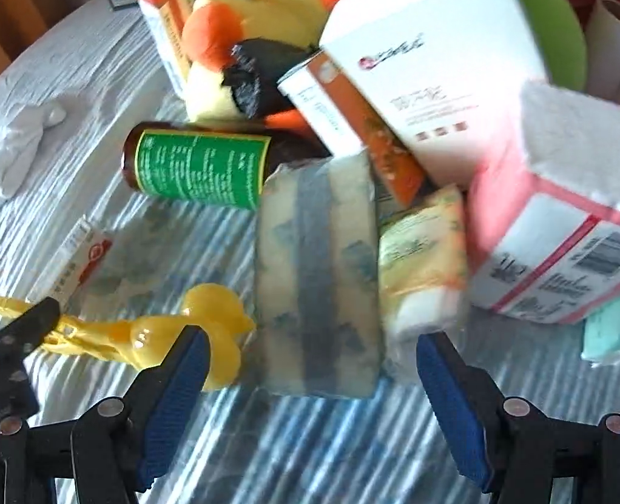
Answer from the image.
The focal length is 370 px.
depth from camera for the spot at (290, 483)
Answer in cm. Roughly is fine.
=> 17 cm.
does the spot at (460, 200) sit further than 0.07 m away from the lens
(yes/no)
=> Yes.
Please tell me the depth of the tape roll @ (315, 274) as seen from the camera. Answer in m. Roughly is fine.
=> 0.13 m.
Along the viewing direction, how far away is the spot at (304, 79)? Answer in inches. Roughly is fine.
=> 6 in.
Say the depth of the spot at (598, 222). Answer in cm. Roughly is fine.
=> 9 cm.
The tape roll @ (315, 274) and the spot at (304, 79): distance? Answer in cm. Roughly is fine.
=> 8 cm.
